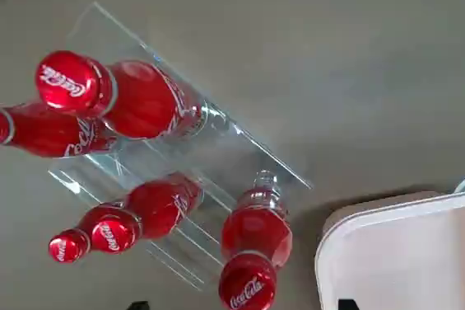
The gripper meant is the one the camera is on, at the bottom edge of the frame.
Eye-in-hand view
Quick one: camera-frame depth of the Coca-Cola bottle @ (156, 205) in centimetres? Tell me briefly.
Roughly 26.8cm from the viewpoint.
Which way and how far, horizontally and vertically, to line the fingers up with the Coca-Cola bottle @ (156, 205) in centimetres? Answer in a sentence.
You'd go 8.3cm to the left and 2.8cm up.
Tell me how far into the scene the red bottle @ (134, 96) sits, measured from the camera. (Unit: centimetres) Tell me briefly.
Roughly 18.0cm from the viewpoint.
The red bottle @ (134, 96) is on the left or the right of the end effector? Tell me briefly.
Left, no doubt.
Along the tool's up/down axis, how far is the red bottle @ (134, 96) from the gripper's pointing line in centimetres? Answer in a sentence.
I'd say 10.4cm up.
